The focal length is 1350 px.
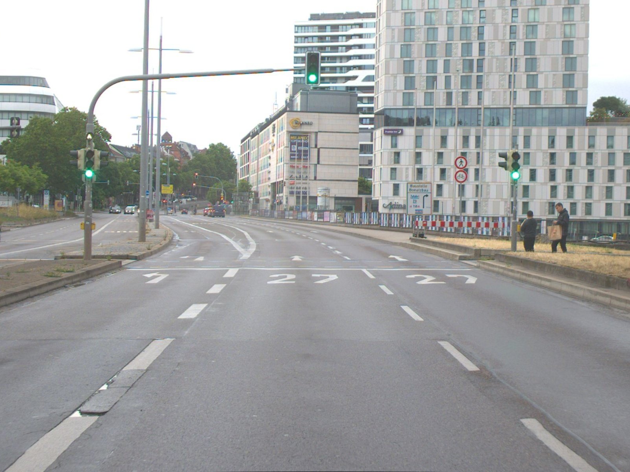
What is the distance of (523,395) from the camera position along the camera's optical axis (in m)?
11.6

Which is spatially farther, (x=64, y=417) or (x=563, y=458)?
(x=64, y=417)

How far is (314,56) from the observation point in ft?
127

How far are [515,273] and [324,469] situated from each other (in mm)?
24874

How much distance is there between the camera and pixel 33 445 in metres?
9.13

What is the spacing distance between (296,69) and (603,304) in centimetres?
1826

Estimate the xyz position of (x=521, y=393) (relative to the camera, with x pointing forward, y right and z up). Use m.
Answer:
(11.62, 1.78, -1.35)

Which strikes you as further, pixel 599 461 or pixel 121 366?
pixel 121 366

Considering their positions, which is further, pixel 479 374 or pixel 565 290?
pixel 565 290

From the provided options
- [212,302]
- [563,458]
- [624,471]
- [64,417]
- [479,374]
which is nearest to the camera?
[624,471]

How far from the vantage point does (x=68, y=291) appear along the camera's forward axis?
26276 mm

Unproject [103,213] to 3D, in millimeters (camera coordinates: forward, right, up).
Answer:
(39069, -6112, 652)

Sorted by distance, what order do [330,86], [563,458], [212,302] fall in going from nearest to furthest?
[563,458], [212,302], [330,86]

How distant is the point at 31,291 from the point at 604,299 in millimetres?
9794

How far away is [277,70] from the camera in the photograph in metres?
39.0

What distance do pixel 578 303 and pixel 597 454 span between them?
14.0m

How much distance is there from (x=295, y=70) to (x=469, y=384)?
27414 millimetres

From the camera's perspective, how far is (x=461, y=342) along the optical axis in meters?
16.2

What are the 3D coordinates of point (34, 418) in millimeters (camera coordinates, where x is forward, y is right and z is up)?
(10277, -2133, -1382)

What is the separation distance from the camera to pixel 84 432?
31.6 feet

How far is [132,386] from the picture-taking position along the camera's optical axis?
1220 centimetres

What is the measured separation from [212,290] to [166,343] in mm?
10483

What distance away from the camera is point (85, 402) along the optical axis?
11.2 meters
